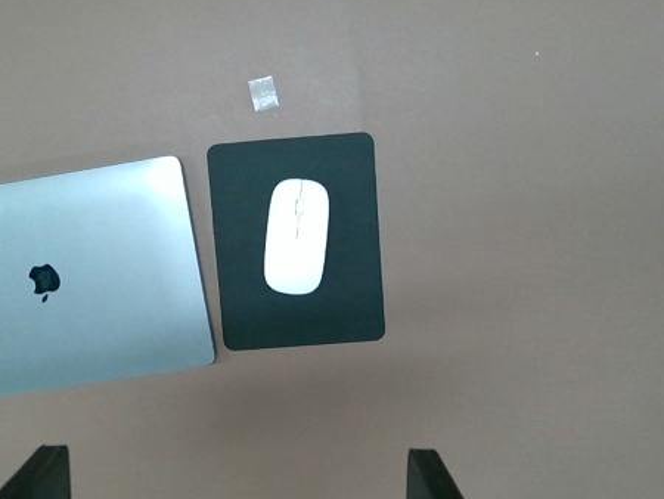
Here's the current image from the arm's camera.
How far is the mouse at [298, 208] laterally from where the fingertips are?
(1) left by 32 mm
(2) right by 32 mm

(2) right by 32 mm

